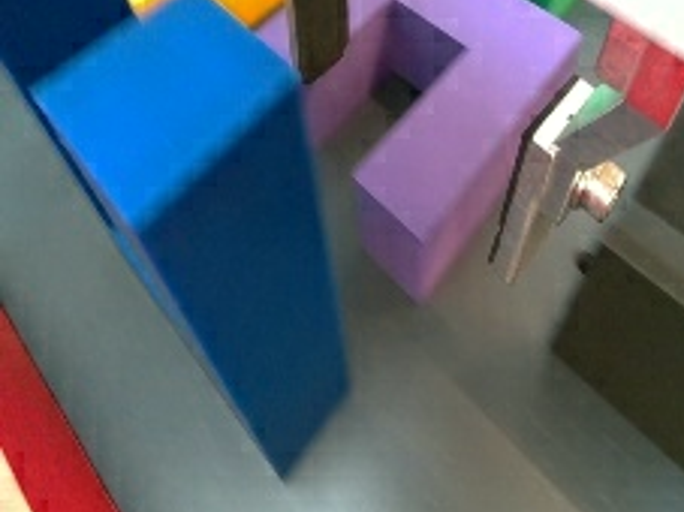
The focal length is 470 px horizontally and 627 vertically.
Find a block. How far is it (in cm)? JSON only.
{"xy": [185, 128], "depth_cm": 6.9}
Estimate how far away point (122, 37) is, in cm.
7.9
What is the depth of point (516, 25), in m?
0.188
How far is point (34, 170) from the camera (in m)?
0.202
